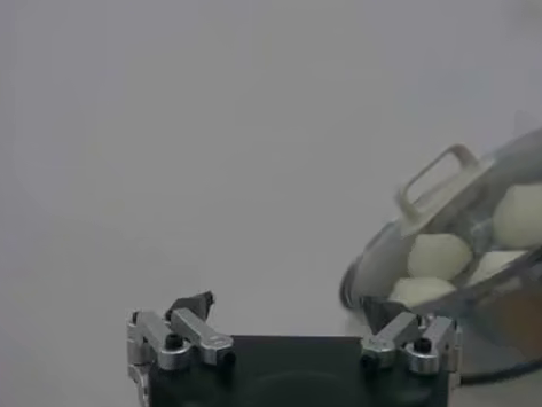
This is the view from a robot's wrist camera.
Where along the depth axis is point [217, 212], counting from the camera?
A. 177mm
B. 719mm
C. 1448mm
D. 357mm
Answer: B.
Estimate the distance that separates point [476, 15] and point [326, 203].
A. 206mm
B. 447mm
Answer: B.
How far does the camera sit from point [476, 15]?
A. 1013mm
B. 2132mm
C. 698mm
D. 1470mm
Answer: C.
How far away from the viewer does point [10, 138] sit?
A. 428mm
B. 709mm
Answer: B.
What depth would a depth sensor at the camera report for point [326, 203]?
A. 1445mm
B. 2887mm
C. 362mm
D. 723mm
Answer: D.
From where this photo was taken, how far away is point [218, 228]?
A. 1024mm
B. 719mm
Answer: B.
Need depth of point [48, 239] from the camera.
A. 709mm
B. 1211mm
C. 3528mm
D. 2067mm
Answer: A.
